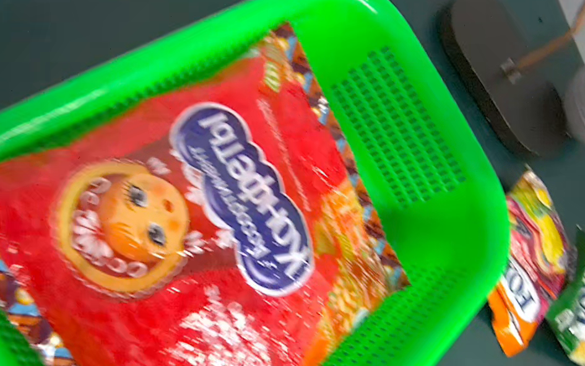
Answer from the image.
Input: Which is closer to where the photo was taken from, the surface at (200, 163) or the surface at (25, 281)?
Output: surface at (25, 281)
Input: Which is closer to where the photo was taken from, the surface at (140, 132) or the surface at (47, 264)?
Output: surface at (47, 264)
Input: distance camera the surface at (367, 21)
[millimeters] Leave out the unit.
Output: 356
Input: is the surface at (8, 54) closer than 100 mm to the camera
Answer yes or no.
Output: No
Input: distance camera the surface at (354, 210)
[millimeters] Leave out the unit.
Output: 310
